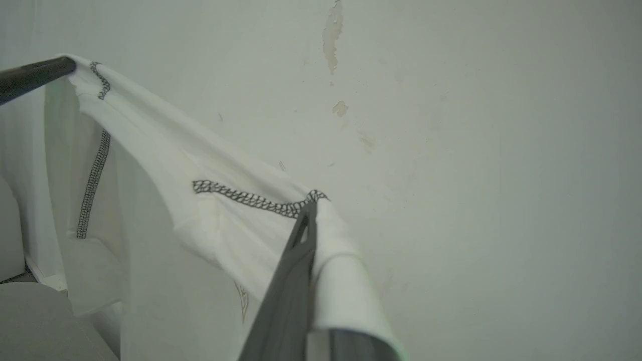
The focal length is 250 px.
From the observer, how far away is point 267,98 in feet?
1.172

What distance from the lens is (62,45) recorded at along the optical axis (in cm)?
53.4

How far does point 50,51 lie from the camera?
1.815 feet

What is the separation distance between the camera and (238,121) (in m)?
0.372

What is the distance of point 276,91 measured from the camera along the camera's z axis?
1.156 feet
